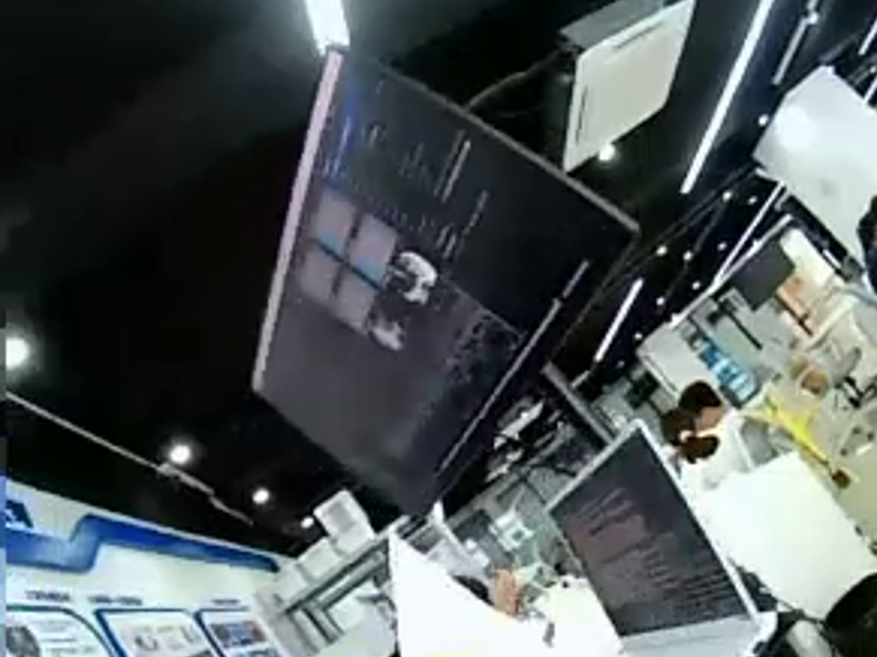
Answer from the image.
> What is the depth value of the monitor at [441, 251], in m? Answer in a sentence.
The range from the camera to the monitor at [441, 251] is 0.657 metres.
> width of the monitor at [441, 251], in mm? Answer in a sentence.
In reality, the monitor at [441, 251] is 346 millimetres wide.
